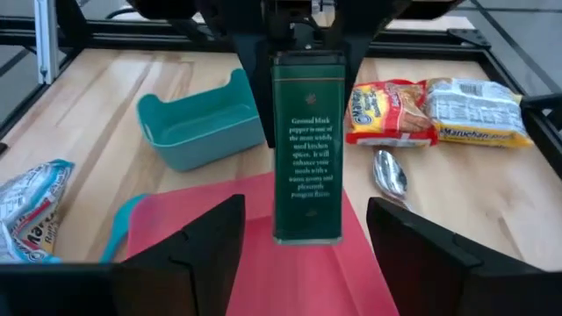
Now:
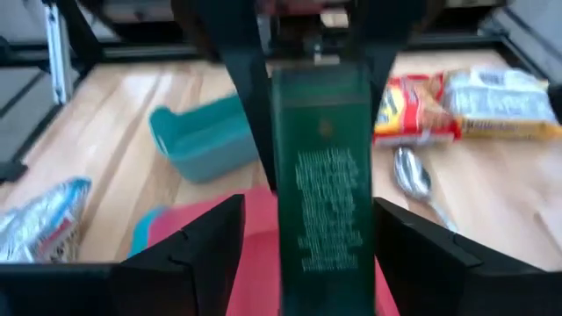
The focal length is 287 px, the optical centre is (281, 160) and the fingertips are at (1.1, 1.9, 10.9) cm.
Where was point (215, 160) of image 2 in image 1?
[201, 150]
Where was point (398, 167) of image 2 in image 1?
[377, 167]
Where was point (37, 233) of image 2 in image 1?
[16, 213]
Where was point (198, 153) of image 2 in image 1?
[184, 142]
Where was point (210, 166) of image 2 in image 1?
[195, 156]
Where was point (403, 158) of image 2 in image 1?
[382, 159]
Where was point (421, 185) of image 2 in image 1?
[397, 185]
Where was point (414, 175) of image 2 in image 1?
[392, 176]
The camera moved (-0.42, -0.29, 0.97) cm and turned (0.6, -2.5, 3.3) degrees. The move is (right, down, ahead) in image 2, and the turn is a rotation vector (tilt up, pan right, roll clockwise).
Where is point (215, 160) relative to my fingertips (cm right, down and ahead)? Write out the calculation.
In image 1: (201, 150)
Lens distortion: small
With the camera's turn undone = (201, 150) rotated by (-0.6, 2.5, -3.3) degrees = (214, 157)
Parallax in y = 157 − 160 = -3 px, too small to triangulate
Estimated depth ≈ 32.1 cm
Right of the camera = (x − centre x) × depth ÷ focal length = (215 − 281) × 32.1 ÷ 287 = -7.4 cm
Down from the camera = (y − centre y) × depth ÷ focal length = (160 − 160) × 32.1 ÷ 287 = 0.0 cm
From the fingertips = (right, down, depth) − fingertips = (-7.4, 0.0, 32.1) − (1.1, 1.9, 10.9) = (-8.5, -1.9, 21.2) cm
Is that point where the fingertips would close? no
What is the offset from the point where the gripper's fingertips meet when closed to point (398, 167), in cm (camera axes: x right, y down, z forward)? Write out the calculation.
In image 1: (377, 167)
Lens distortion: small
With the camera's turn undone = (377, 167) rotated by (-0.6, 2.5, -3.3) degrees = (391, 164)
Parallax in x = 391 − 398 = -7 px, too small to triangulate
Estimated depth ≈ 32.5 cm
Right of the camera = (x − centre x) × depth ÷ focal length = (398 − 281) × 32.5 ÷ 287 = 13.2 cm
Down from the camera = (y − centre y) × depth ÷ focal length = (167 − 160) × 32.5 ÷ 287 = 0.8 cm
From the fingertips = (right, down, depth) − fingertips = (13.2, 0.8, 32.5) − (1.1, 1.9, 10.9) = (12.1, -1.1, 21.6) cm
Is that point where the fingertips would close? no
